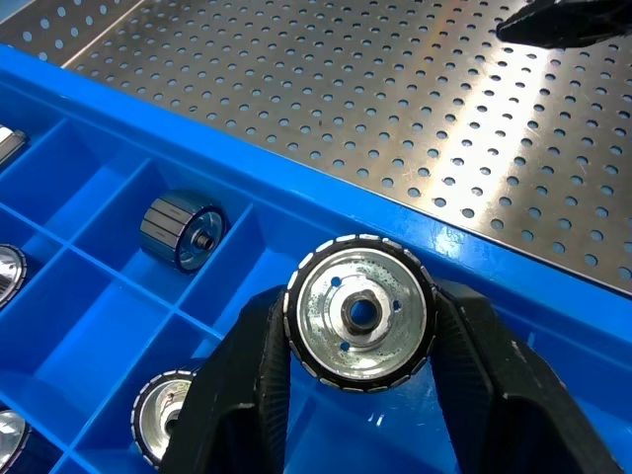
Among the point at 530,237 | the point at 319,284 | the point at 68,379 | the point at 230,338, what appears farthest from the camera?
the point at 530,237

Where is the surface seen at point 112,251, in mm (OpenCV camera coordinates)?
(-97, 5, 185)

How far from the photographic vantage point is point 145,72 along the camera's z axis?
0.32 metres

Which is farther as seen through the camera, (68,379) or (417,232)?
(68,379)

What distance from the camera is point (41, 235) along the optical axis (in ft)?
0.59

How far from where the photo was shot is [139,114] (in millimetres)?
167

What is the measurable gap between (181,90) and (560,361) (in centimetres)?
30.1

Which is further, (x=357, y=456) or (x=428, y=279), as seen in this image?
(x=357, y=456)

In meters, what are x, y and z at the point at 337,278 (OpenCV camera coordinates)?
(0.006, 0.010, 0.100)

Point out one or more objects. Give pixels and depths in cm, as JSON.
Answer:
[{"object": "steel tray", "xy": [473, 109], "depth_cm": 26.8}]

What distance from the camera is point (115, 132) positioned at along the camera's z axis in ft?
0.59

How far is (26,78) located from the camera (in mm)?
181

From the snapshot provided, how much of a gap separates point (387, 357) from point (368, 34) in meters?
0.30

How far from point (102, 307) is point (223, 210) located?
3.05 inches

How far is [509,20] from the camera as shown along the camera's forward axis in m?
0.21

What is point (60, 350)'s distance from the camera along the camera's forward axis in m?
0.18

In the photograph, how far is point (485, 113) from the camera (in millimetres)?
266

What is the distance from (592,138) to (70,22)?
432 millimetres
